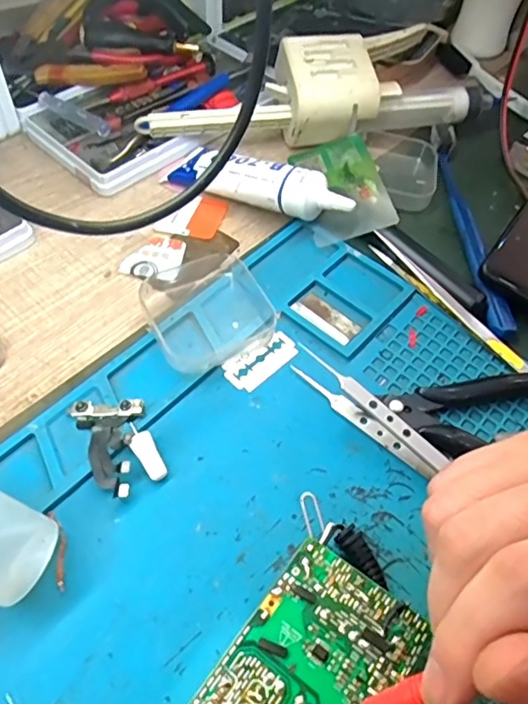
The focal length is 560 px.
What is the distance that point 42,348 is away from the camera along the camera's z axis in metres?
0.30

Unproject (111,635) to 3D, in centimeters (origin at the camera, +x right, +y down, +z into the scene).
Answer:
(-6.0, 11.3, 22.3)

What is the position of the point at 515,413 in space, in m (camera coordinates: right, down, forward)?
(0.131, 0.032, 0.293)

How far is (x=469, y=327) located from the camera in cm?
31.8

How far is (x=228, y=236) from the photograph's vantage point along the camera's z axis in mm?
359

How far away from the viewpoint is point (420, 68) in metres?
0.49

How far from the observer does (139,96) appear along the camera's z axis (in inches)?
17.14

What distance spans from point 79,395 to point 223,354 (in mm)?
75

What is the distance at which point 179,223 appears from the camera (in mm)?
365

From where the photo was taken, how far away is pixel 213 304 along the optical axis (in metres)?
0.32

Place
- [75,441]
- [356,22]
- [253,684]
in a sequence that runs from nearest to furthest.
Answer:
[253,684]
[75,441]
[356,22]

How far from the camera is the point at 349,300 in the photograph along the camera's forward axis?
1.080 ft

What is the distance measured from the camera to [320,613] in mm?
207

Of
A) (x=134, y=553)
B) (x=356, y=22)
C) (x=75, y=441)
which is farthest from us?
(x=356, y=22)

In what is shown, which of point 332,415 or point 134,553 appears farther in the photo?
point 332,415

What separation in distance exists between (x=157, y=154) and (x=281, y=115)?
0.09 m

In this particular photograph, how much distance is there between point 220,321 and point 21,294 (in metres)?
0.12

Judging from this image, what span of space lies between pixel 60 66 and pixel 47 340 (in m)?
0.23

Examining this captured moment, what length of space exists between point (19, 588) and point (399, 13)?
534mm

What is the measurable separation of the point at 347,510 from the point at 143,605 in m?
0.10

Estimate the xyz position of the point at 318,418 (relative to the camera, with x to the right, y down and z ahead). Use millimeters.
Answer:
(28, 34, 285)

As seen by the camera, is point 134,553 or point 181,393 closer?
point 134,553

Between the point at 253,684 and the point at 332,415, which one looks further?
the point at 332,415
